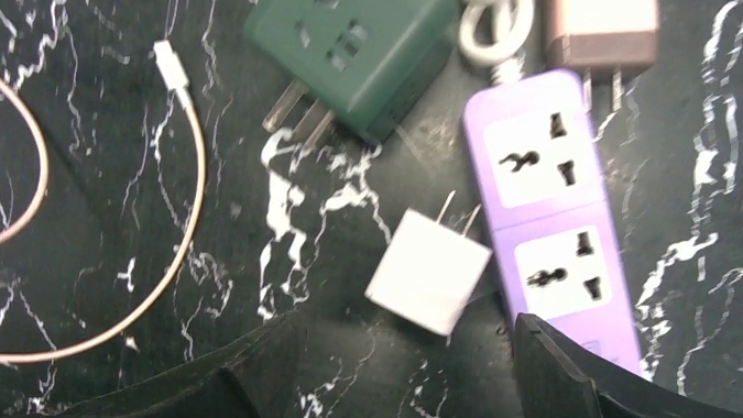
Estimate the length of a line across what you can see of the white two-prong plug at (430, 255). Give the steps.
Physical size ≈ 4.1 cm
Edge pixels: (392, 237), (479, 280)
Size in pixels = √((479 − 392)² + (280 − 237)²) = 97 px
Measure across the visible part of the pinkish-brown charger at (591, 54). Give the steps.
Physical size ≈ 4.4 cm
Edge pixels: (545, 54), (656, 54)
Size in pixels = 656 − 545 = 111 px
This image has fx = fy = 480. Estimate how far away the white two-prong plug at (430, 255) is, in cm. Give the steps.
Distance = focal length × physical size / size in pixels = 480 × 4.1 / 97 = 20.3 cm
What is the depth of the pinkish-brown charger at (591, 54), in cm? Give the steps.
Distance = focal length × physical size / size in pixels = 480 × 4.4 / 111 = 19.0 cm
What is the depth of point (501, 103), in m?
0.188
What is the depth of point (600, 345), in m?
0.202
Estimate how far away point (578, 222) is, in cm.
19.5
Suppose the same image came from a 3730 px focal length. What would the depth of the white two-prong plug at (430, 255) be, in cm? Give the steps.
Distance = focal length × physical size / size in pixels = 3730 × 4.1 / 97 = 157.7 cm
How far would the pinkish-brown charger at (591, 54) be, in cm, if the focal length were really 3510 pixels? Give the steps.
Distance = focal length × physical size / size in pixels = 3510 × 4.4 / 111 = 139.1 cm
